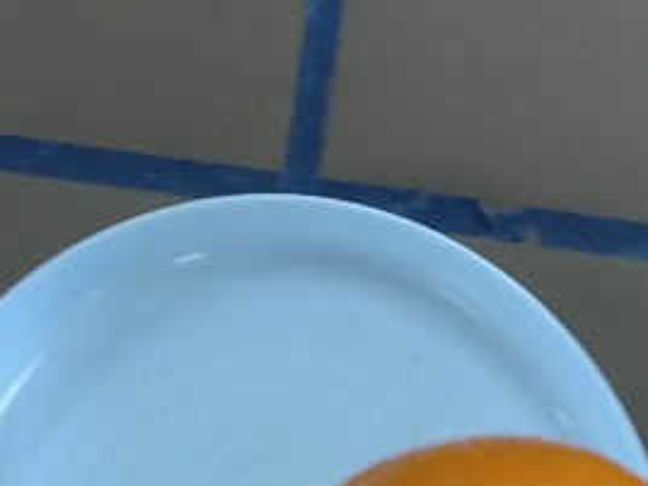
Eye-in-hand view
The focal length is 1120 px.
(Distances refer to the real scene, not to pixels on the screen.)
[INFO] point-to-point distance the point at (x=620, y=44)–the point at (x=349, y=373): 4 inches
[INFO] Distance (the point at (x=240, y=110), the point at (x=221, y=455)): 4 inches
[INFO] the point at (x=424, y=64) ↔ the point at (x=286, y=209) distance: 2 inches
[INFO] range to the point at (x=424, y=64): 12 inches
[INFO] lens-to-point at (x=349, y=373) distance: 11 inches
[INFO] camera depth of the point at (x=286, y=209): 11 inches
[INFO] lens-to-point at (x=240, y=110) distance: 12 inches
